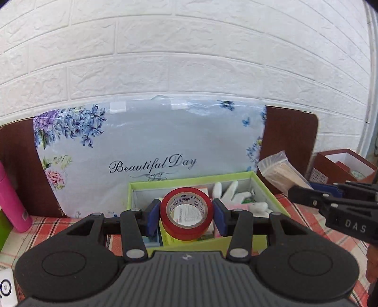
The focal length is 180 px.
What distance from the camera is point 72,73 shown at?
24.5cm

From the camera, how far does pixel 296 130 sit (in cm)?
38.0

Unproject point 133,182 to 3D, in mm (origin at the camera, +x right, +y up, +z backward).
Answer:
(-109, -46, -347)

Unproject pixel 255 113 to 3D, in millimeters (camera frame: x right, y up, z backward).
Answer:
(143, 97, -335)

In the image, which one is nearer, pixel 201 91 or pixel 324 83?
pixel 201 91

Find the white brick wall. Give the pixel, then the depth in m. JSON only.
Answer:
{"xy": [189, 47], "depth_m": 0.274}

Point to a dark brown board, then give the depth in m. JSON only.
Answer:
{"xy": [288, 134], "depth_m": 0.380}

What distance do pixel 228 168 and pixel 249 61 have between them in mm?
237

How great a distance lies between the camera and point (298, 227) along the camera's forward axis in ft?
0.24

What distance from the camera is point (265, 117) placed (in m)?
0.34

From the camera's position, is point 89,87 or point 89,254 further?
point 89,87

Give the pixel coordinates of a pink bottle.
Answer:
(12,203)

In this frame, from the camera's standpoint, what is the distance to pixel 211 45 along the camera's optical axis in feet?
0.91

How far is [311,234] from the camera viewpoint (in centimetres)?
6.2

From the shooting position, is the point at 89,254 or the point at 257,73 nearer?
the point at 89,254

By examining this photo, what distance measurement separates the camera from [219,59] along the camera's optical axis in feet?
0.96

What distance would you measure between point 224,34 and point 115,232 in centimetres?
35.6

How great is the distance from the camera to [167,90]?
1.000 feet

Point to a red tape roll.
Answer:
(187, 212)

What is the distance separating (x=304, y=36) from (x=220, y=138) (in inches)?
14.45

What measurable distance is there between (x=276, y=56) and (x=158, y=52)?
0.849 feet
